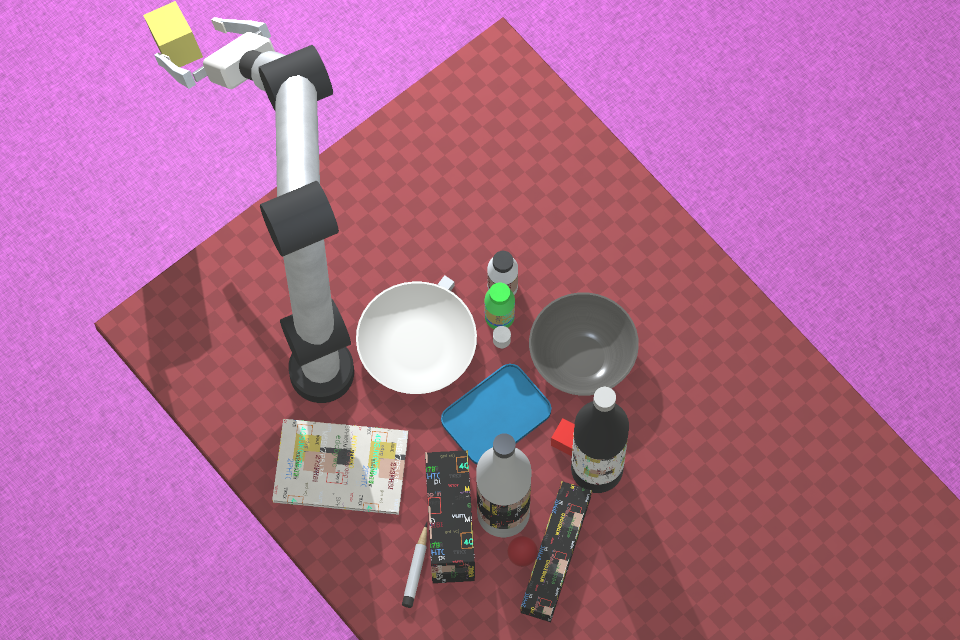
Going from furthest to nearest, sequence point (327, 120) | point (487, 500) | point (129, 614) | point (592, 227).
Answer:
point (327, 120) → point (129, 614) → point (592, 227) → point (487, 500)

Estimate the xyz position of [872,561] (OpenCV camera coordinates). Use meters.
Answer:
(0.561, 0.345, 4.044)

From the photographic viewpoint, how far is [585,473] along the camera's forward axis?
4018mm

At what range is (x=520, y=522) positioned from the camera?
402.1 centimetres

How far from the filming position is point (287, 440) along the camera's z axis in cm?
410.4

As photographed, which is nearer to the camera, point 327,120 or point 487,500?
point 487,500

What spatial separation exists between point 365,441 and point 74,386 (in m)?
0.929

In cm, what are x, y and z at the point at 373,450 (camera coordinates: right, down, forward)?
(-15.4, 18.9, 409.8)

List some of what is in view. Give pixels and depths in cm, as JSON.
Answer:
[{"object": "bottle", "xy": [503, 271], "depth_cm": 411.1}]

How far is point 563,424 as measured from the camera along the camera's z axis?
13.406 feet

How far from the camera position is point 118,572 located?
15.552ft

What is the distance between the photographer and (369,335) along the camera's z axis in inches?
163.65

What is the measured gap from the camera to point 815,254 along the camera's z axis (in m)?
4.948

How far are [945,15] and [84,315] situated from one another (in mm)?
1637

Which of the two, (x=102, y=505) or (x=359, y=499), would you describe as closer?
(x=359, y=499)

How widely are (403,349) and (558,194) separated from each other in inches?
13.43

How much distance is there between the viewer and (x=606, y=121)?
5.044m

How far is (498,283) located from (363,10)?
3.837 ft
